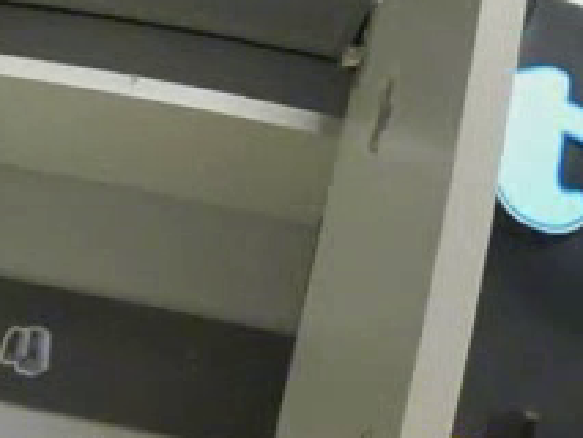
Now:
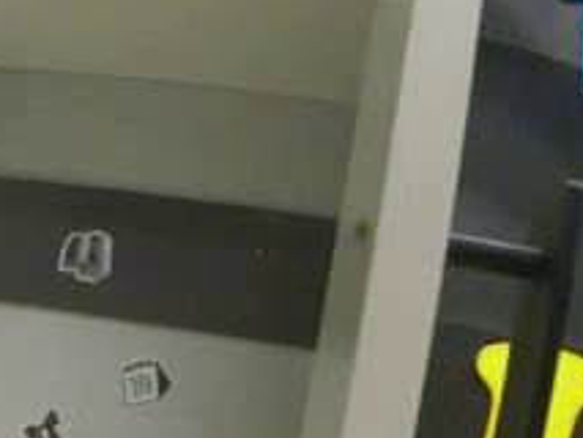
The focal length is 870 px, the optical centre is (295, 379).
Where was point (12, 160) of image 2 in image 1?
out of view
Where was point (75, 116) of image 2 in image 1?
[23, 211]
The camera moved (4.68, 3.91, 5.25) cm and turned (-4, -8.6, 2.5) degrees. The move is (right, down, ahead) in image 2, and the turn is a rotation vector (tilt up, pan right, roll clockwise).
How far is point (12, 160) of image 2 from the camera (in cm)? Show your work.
Match in image 1: out of view, so can't triangulate
Depth by eye ≈ 65.8 cm
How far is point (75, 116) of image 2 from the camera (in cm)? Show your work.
Match in image 1: (23, 211)
Lens distortion: too large to triangulate
Depth by eye ≈ 65.5 cm
